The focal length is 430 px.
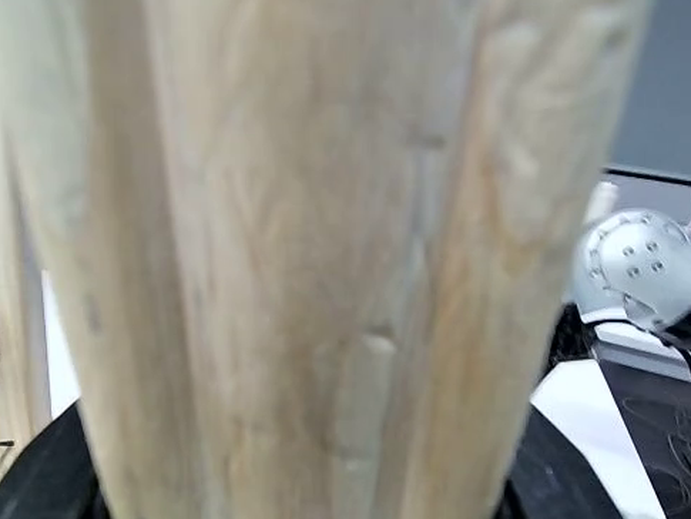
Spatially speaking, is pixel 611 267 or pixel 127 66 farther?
pixel 611 267

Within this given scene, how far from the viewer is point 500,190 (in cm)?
4.1

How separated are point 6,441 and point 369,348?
0.17m

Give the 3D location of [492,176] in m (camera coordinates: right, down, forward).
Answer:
(0.013, -0.007, 0.040)

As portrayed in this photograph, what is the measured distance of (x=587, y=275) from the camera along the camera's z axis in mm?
281

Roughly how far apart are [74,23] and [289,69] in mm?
18

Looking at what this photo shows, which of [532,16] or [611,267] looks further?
[611,267]

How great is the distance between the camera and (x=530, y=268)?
0.144 feet

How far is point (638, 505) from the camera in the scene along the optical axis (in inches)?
12.93

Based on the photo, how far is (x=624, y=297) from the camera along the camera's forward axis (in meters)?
0.28

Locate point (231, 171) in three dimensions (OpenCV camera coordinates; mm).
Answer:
(-10, -8, 38)

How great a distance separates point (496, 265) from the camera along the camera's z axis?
0.142 feet

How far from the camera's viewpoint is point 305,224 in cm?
4.0

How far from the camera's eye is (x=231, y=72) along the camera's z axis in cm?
3.6

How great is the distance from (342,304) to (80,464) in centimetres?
4.6

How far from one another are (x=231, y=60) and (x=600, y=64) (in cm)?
3.1

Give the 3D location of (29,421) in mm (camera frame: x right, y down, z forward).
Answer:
(-111, 57, 141)

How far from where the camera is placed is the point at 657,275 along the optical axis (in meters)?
0.27

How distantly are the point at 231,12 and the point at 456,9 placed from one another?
0.059 feet

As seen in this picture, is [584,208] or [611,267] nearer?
[584,208]
